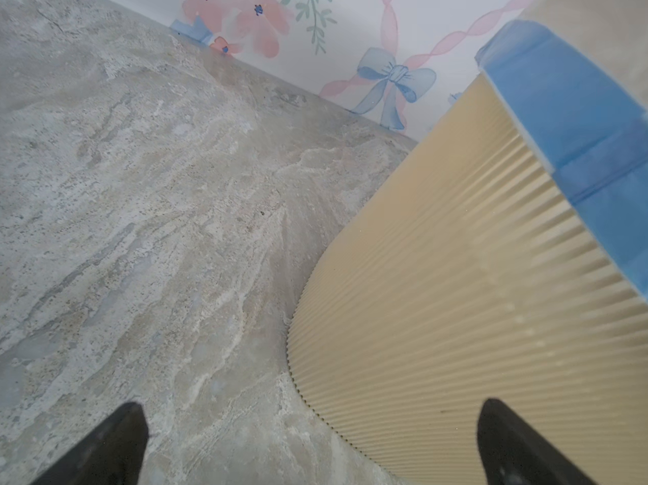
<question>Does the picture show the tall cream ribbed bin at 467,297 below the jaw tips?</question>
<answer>No.</answer>
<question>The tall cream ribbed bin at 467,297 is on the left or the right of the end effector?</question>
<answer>Right.</answer>
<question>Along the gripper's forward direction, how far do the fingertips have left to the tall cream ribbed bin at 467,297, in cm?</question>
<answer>About 6.0 centimeters.</answer>
